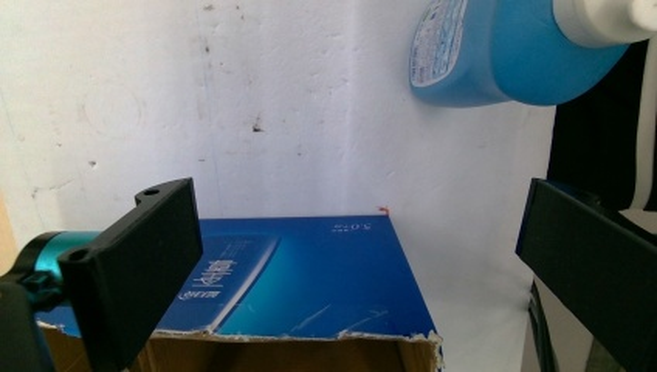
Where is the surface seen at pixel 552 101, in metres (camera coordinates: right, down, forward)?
(0.089, -0.034, 0.133)

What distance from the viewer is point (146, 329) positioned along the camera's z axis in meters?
0.073

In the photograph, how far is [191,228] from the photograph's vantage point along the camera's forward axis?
0.095 metres

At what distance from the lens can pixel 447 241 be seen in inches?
12.54

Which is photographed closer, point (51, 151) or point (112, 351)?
point (112, 351)

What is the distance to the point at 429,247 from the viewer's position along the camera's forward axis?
0.320m

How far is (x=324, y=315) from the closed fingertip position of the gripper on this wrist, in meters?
0.079

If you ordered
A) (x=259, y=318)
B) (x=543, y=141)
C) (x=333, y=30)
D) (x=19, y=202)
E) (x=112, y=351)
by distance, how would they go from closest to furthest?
1. (x=112, y=351)
2. (x=259, y=318)
3. (x=333, y=30)
4. (x=543, y=141)
5. (x=19, y=202)

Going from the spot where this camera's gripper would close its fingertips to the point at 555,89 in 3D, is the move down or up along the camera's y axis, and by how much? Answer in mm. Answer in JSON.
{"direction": "up", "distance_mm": 45}

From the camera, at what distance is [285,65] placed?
280mm

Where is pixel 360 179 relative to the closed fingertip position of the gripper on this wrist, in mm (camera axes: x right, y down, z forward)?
(19, -14, 191)

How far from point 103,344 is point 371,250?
0.626 ft

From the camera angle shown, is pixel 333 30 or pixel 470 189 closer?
pixel 333 30

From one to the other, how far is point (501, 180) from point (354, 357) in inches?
7.89

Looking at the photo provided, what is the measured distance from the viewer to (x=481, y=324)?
34.3 cm

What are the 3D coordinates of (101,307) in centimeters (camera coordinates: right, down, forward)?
(-4.2, 2.2, 6.1)

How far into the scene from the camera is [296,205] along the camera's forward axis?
0.311 meters

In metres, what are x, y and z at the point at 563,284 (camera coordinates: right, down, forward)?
(0.058, 0.024, 0.083)

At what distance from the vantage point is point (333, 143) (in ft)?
0.972

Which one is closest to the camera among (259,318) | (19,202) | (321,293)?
(259,318)

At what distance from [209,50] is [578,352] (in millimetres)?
1484

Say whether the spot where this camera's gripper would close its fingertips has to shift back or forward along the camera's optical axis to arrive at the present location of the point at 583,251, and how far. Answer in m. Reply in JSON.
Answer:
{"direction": "back", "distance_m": 0.036}

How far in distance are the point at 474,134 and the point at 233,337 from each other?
0.815 ft

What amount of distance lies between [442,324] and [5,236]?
0.439m

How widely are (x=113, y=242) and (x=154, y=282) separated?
0.017 m

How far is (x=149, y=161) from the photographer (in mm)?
303

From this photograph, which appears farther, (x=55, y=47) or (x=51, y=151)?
(x=51, y=151)
